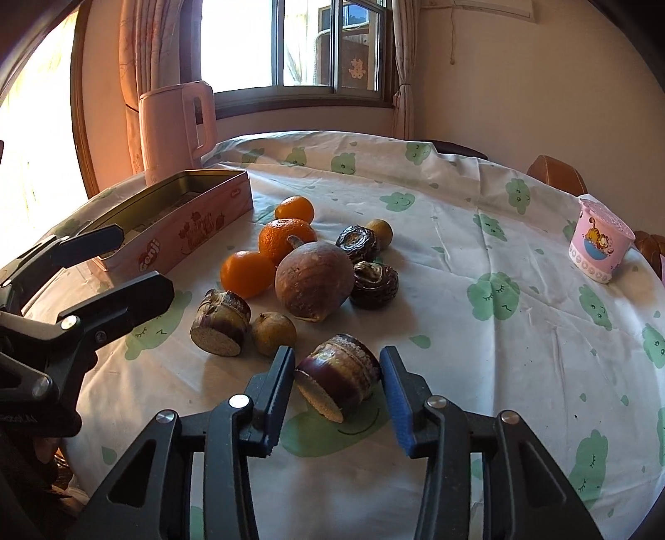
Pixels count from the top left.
- How much more depth does pixel (178, 266) have than the tablecloth @ (478, 373) (centimetres)? No need to be exact.
= 8
- So how far away from us is pixel (181, 384) in this picture (centimetres)? No need to be exact.
= 12
- What depth would a depth sensor at the camera report for the small yellowish fruit @ (274, 334) (centimetres)? No need to be exact.
= 13
- Looking at this photo, what's the depth of pixel (266, 94) (centimetres)? No need to be exact.
= 113
- Could you estimate how far pixel (313, 94) is from the camera (centimetres)? No need to be exact.
= 135
- does pixel (501, 121) sit closer to the lens than pixel (417, 155) does
Answer yes or no.
= No
- Range to pixel (267, 404) (centimetres)? No need to be exact.
= 8
- If I drew a straight line from pixel (417, 155) to pixel (501, 121), how long would it be (centimetres)? No need to be exact.
= 216
